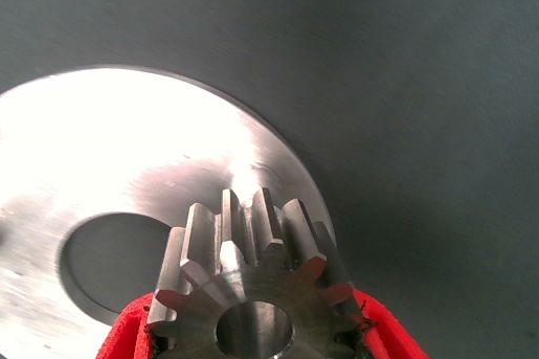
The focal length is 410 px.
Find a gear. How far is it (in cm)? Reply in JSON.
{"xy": [221, 293], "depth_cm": 7.4}
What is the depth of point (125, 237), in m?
0.141
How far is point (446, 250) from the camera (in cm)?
13.9
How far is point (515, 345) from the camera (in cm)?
15.5
